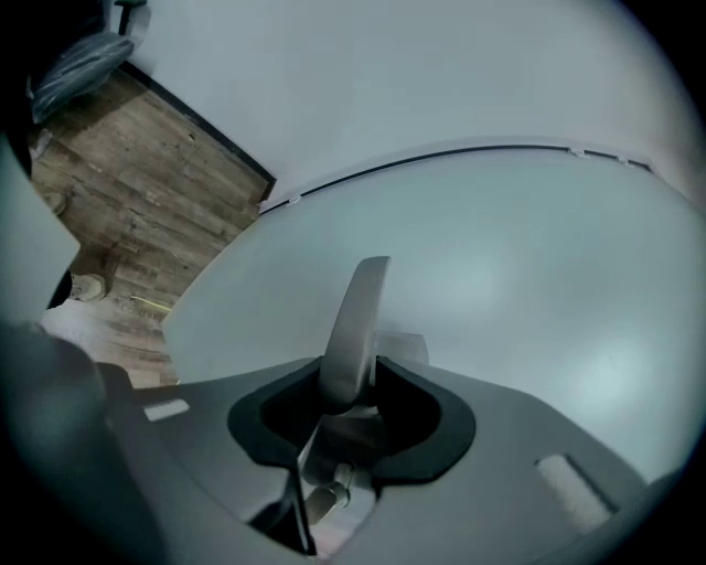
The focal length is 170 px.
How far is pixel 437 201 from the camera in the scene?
0.46 meters

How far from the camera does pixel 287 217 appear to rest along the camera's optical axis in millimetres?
768

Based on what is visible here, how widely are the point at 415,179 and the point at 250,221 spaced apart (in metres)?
1.04

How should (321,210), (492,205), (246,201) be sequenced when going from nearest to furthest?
(492,205), (321,210), (246,201)

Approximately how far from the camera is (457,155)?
47.0 centimetres

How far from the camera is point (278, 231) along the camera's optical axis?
0.74 metres

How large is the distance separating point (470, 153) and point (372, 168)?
0.39 meters

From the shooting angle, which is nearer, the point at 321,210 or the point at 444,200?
the point at 444,200

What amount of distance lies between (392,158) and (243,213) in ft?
3.19

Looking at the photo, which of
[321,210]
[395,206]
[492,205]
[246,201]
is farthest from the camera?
[246,201]

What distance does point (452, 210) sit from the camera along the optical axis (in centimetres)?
42.8

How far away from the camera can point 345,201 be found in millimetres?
644

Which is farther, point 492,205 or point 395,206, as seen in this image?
point 395,206

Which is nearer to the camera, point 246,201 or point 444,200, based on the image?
point 444,200

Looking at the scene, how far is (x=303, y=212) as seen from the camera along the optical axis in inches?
28.59

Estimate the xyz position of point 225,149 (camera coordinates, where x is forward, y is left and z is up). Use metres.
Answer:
(0.707, 0.783, 0.788)

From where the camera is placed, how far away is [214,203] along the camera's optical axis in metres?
0.80

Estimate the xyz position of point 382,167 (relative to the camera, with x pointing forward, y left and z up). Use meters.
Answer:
(0.606, -0.116, 0.459)

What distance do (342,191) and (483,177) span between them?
547 mm

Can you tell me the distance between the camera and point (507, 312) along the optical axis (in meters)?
0.27

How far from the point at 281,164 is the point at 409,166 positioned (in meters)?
0.81

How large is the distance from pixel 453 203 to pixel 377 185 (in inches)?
11.70

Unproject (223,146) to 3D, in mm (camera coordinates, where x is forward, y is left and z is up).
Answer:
(690, 794, 805)
